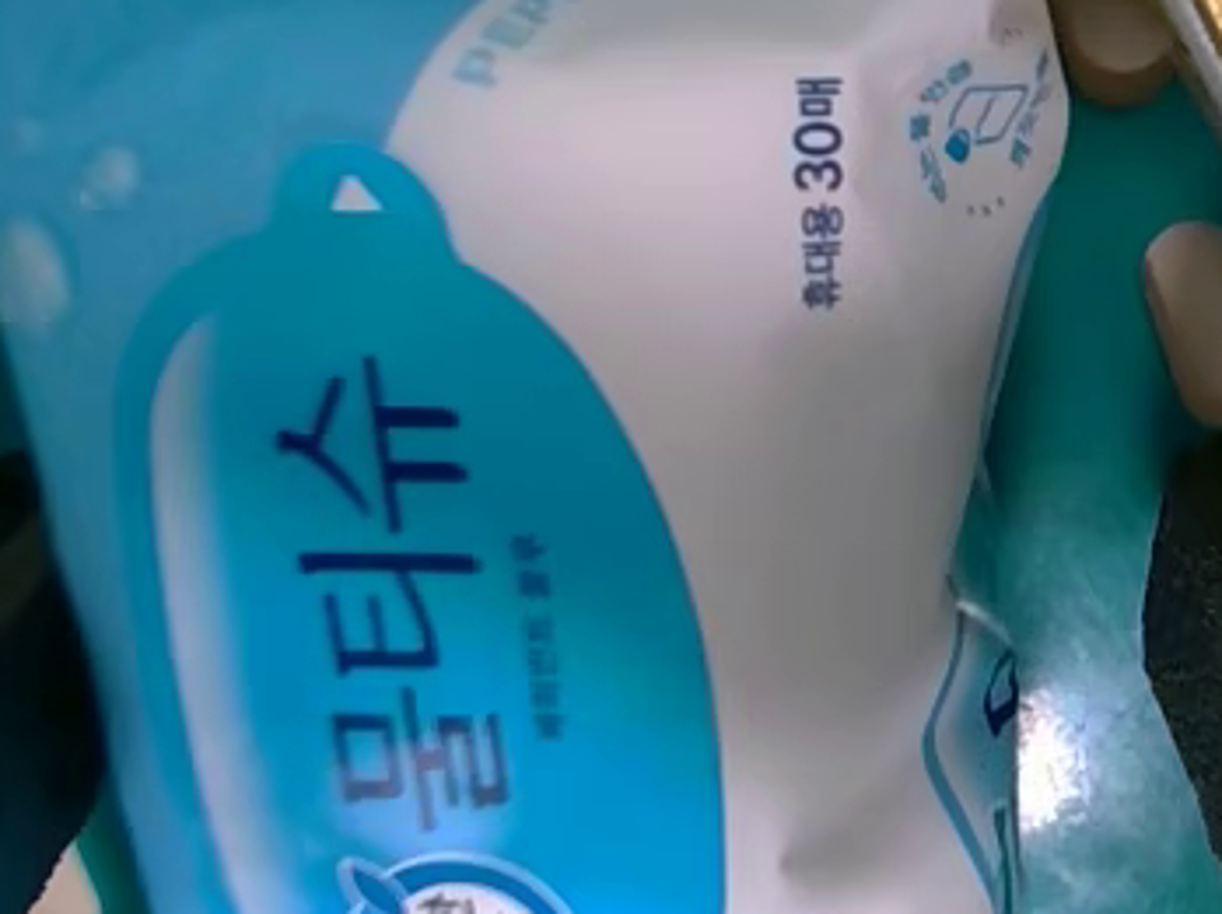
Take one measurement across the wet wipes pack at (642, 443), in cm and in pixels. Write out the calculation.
Physical span ≈ 7.0 cm
Edge pixels: (44, 480), (987, 422)
Apparent span = √((987 - 44)² + (480 - 422)²) = 945 px
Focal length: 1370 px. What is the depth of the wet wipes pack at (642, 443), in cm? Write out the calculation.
Distance = focal length × physical span / apparent span = 1370 × 7.0 / 945 = 10.1 cm
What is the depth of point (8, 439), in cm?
14.7
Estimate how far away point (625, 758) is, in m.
0.10
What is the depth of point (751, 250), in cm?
8.8
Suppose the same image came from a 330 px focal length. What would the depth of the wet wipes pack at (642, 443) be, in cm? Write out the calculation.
Distance = focal length × physical span / apparent span = 330 × 7.0 / 945 = 2.4 cm
